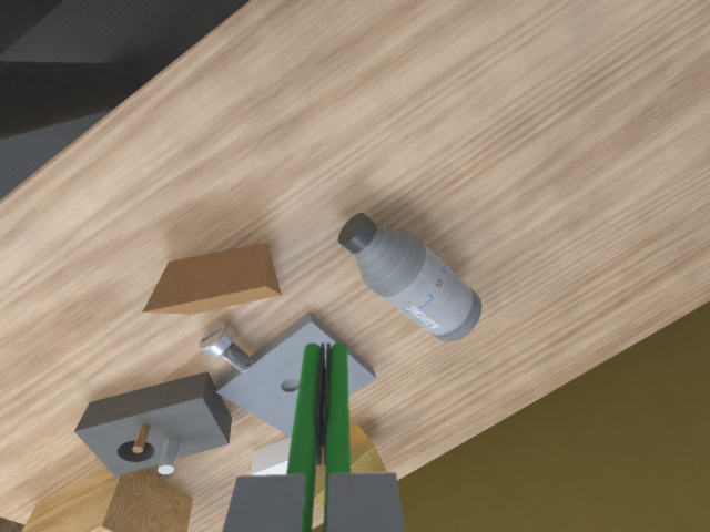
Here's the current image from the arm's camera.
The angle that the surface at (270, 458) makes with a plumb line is 0 deg.
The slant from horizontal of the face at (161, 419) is 0 deg.
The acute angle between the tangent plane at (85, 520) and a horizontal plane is 90 deg.
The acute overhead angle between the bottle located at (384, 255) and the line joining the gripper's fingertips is 43 deg.
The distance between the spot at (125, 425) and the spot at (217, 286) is 18cm.
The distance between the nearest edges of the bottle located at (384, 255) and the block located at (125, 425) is 18cm.
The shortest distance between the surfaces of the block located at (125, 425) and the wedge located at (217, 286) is 7cm.
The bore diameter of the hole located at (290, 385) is 2cm.
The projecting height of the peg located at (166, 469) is 3cm.
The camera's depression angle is 59 deg.
